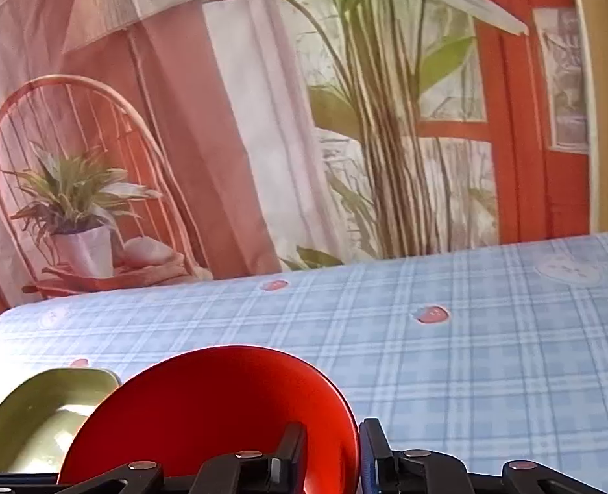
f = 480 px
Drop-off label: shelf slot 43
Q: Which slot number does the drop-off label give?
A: Slot 43
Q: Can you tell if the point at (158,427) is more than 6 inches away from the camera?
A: Yes
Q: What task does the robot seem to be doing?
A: Handling a red bowl
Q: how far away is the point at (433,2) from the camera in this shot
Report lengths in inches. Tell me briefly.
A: Somewhere near 17.0 inches.
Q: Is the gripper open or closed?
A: The gripper looks partly open, with a gap between its two fingers.
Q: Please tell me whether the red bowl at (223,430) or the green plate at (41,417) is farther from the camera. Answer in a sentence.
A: It would be the green plate.
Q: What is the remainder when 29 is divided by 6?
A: The remainder is 5, because 6 times 4 is 24 and 29 minus 24 is 5.
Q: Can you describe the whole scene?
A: A red bowl and a green dish are near the bottom of the view, on a table with a blue and white checked cloth that has strawberry prints. Behind the table is a backdrop showing a wicker-style chair with a potted plant, pink curtains, tall leafy stems and a red door with glass panes.
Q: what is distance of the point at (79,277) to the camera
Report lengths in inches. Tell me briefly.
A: Around 30.8 inches.
